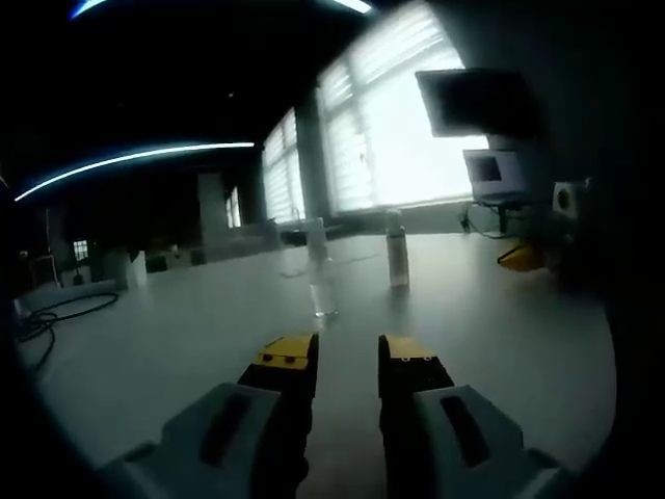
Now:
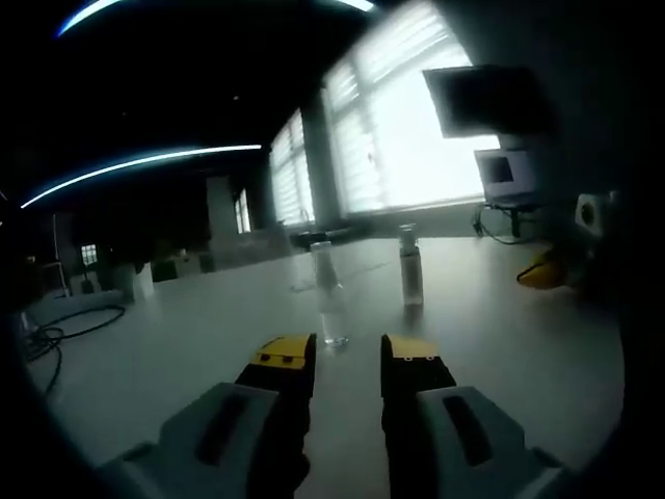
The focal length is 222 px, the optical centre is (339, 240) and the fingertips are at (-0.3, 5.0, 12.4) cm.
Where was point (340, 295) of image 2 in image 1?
[330, 269]
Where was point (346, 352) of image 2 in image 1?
[336, 323]
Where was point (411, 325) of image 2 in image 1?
[398, 303]
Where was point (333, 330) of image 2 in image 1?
[323, 302]
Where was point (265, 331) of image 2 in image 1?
[258, 320]
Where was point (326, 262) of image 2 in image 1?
[318, 239]
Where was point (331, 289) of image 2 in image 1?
[322, 261]
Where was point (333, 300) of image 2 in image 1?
[324, 272]
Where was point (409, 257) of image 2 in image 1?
[395, 238]
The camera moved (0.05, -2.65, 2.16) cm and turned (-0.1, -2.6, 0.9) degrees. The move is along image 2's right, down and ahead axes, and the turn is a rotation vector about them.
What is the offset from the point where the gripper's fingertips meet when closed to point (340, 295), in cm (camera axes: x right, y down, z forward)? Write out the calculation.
In image 1: (330, 269)
Lens distortion: small
With the camera's turn undone = (330, 269) rotated by (0.1, 2.6, -0.9) degrees = (341, 269)
Parallax in y = 269 - 295 = -26 px
Pixels from centre = 269 - 240 = 29 px
Depth = (focal length * move down - pixels from centre * move ahead) / parallax = (222 * (-2.65) - 29 * 2.16) / (-26) = (-588.3 - 62.64) / (-26) = -650.94 / (-26) = 25.0 cm
Right of the camera: about 0.1 cm
Down from the camera: about 6.4 cm
Offset = (right, down, depth) - fingertips = (0.1, 6.4, 25.0) - (-0.3, 5.0, 12.4) = (0.4, 1.4, 12.6) cm
Would the fingertips close on that exact spot? no
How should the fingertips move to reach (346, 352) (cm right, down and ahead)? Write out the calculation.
In image 1: (336, 323)
Lens distortion: too large to triangulate
Estimated depth: about 22.5 cm
Right of the camera: about 0.8 cm
Down from the camera: about 12.6 cm
Offset = (right, down, depth) - fingertips = (0.8, 12.6, 22.5) - (-0.3, 5.0, 12.4) = (1.1, 7.6, 10.1) cm
Would the fingertips close on that exact spot? no
